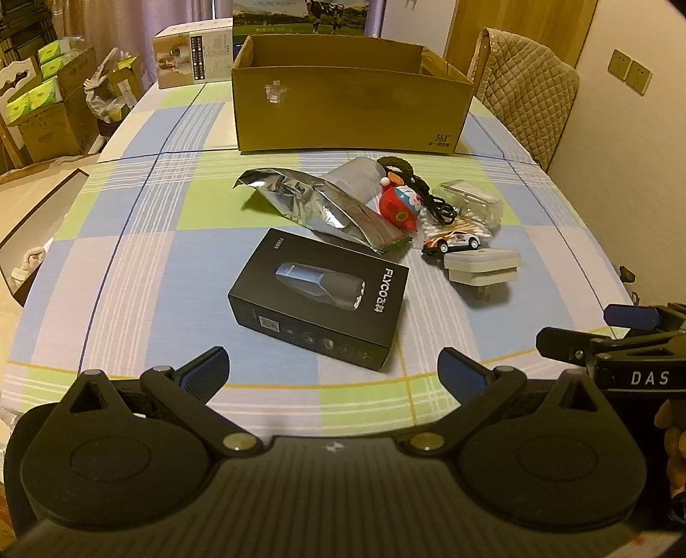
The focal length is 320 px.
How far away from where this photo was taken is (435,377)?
253 mm

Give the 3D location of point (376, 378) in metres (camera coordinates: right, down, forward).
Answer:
(0.034, 0.086, 0.249)

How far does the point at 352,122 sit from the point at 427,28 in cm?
76.2

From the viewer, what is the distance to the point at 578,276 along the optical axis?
1.113 ft

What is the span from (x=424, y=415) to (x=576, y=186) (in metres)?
1.046

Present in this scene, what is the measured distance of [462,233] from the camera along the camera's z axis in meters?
0.314

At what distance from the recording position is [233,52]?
1.743 feet

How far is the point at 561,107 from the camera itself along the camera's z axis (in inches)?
30.02

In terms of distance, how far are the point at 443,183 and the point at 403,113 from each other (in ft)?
0.415

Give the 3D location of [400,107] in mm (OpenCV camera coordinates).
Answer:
(90, -226, 390)

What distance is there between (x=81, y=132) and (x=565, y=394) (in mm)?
1434

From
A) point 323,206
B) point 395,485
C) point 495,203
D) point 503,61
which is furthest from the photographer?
point 503,61

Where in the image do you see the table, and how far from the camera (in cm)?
(129, 265), 28.8 cm

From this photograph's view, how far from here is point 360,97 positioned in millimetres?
374

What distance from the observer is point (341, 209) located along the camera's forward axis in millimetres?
288

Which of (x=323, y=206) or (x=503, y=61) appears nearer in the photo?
(x=323, y=206)

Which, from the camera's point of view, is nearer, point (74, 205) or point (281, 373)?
point (281, 373)

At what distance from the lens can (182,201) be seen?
0.353m

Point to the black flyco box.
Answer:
(320, 298)

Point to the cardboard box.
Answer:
(350, 113)
